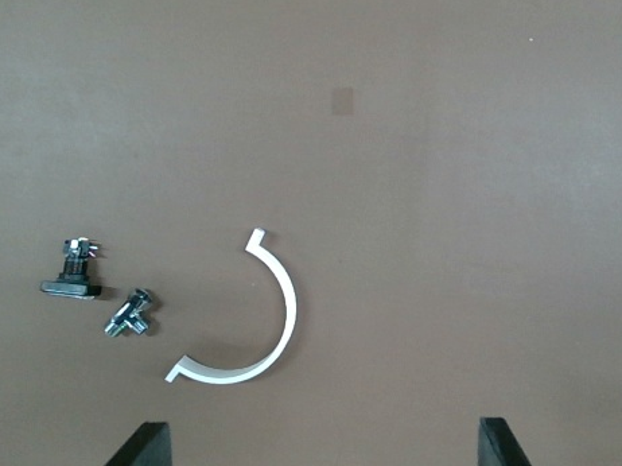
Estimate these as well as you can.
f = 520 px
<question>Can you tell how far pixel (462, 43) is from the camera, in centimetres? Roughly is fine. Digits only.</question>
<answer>56</answer>
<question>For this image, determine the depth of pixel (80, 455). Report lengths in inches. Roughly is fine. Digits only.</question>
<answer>25</answer>
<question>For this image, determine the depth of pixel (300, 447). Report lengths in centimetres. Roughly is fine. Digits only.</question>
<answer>60</answer>
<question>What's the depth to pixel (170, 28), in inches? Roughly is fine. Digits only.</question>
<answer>23</answer>
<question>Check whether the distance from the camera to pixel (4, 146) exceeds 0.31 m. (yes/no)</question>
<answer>Yes.</answer>
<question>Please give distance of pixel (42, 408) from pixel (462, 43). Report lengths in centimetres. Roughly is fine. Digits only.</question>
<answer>63</answer>
